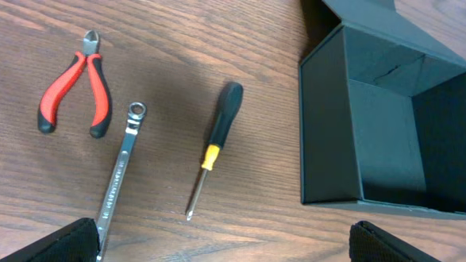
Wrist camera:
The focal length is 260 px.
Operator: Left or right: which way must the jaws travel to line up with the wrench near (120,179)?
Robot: Left
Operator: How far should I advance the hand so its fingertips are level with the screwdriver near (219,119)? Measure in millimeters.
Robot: 176 millimeters
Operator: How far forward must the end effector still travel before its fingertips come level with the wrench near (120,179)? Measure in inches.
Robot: 4.6 inches
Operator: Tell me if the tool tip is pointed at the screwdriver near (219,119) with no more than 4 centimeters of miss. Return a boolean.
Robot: True
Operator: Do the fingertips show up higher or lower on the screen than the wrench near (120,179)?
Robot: Lower
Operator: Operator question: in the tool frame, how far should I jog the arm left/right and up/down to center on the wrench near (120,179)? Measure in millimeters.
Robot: Left: 91 millimeters, then down: 55 millimeters
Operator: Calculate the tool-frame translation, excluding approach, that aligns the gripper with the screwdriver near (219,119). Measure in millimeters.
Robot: Left: 5 millimeters, then down: 22 millimeters
